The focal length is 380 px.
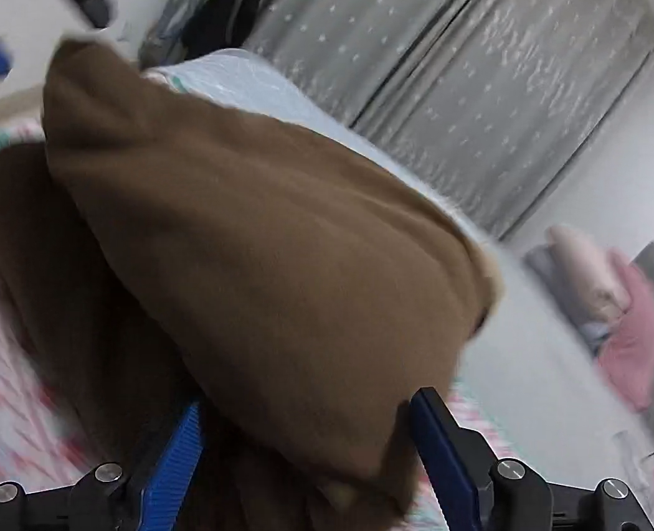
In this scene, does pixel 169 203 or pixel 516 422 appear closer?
pixel 169 203

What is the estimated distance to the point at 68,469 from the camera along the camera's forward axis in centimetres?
10.1

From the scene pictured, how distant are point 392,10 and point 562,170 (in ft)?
5.13

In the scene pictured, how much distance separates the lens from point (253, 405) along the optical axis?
96 millimetres

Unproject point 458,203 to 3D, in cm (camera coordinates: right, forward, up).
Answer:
(86.2, 241.5, 41.7)

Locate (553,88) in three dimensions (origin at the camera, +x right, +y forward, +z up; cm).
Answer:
(146.0, 197.9, 116.6)

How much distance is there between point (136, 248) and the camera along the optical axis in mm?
105

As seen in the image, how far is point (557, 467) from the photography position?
1.281ft

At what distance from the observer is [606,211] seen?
76.97 inches

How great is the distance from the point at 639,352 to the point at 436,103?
1689 millimetres

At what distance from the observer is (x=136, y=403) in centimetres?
11.7

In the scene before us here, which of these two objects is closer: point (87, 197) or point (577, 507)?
point (577, 507)

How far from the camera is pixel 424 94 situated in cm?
202.5

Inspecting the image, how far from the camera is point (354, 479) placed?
0.10 metres

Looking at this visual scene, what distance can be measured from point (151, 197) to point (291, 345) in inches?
2.37

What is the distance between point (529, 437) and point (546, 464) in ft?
0.14

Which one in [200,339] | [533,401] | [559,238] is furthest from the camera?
[559,238]

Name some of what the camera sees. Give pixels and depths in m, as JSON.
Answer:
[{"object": "garment", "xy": [246, 257], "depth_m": 0.104}]
